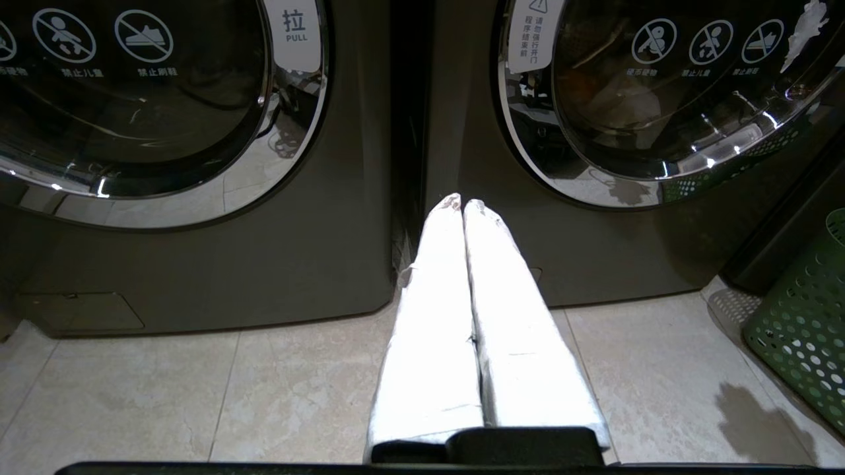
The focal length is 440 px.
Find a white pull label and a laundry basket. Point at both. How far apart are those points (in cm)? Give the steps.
White pull label: pixel (532, 24), depth ≈ 50.2 cm
Laundry basket: pixel (793, 332), depth ≈ 76.5 cm
Gap across the image ≈ 67.9 cm
Depth gap = 76.5 − 50.2 = 26.3 cm
Straight-line distance = √(gap across the image² + depth gap²) = √(67.9² + 26.3²) = 72.8 cm
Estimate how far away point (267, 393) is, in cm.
78.5
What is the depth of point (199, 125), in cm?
55.4
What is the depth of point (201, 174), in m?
0.59
